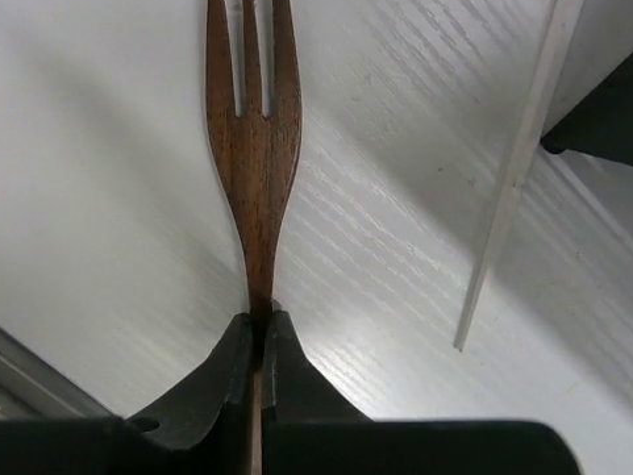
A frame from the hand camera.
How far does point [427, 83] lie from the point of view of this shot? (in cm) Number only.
13
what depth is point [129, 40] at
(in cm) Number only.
13
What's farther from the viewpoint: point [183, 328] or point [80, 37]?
point [183, 328]
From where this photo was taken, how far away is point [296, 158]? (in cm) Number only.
13
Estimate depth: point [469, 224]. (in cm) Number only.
14
